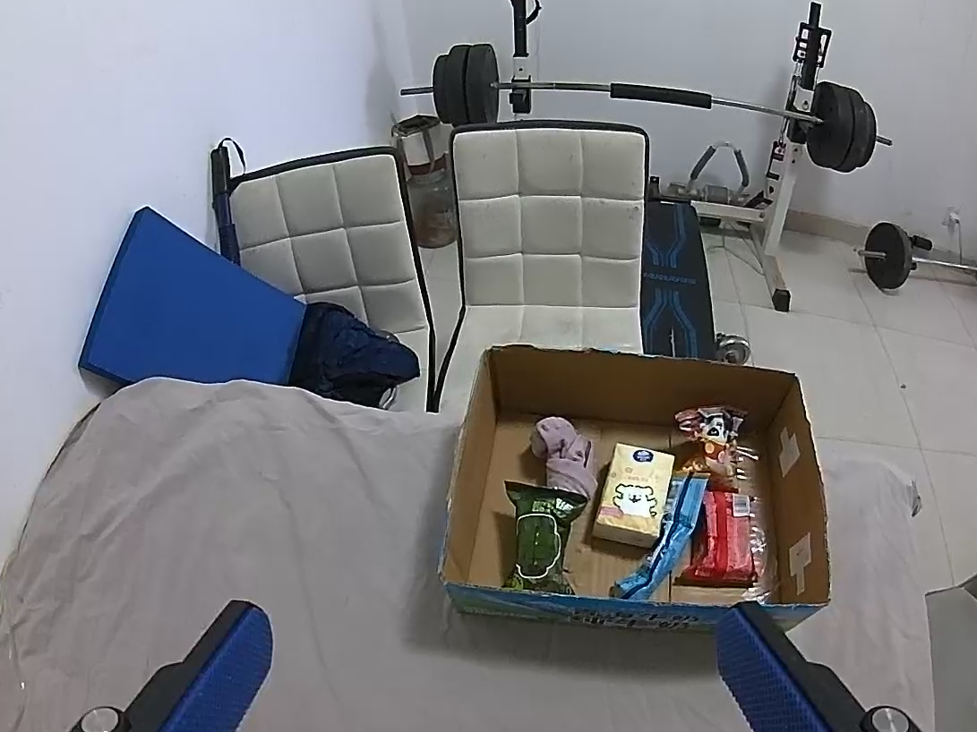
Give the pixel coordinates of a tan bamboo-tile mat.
There isn't a tan bamboo-tile mat in this view.
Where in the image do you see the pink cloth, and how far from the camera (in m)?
[562, 450], 0.55m
